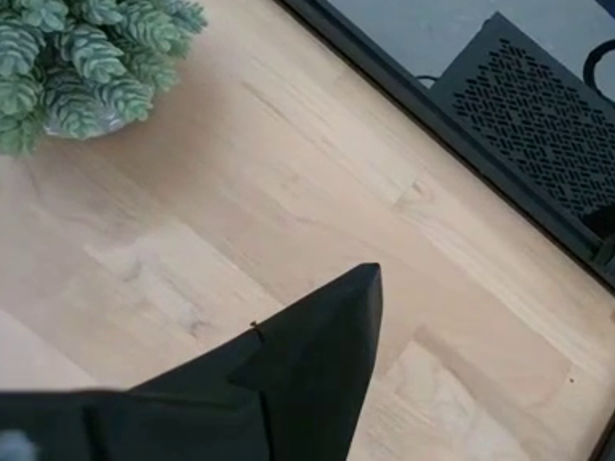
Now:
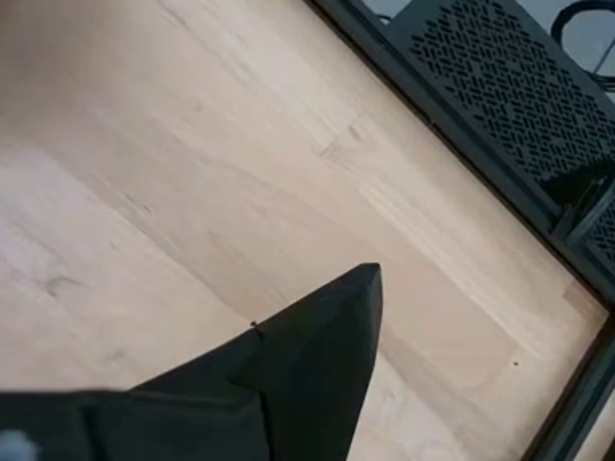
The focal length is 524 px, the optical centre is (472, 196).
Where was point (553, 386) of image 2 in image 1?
[608, 400]
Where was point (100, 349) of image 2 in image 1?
hidden
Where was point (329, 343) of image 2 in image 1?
on the gripper
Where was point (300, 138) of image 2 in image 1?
[374, 196]
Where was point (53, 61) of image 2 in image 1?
[186, 152]
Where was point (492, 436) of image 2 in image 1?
[556, 447]
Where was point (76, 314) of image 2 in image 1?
hidden
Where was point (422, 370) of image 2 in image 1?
[489, 389]
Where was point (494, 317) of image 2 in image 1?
[549, 340]
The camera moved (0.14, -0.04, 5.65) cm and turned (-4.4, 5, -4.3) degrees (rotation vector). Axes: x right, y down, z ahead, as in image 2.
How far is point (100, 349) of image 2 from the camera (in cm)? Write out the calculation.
Same point in image 1: hidden, so can't triangulate
Depth by eye ≈ 26.2 cm
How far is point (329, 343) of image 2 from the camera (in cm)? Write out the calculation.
Same point in image 1: it moves with the camera, so can't triangulate
Depth by eye ≈ 7.7 cm
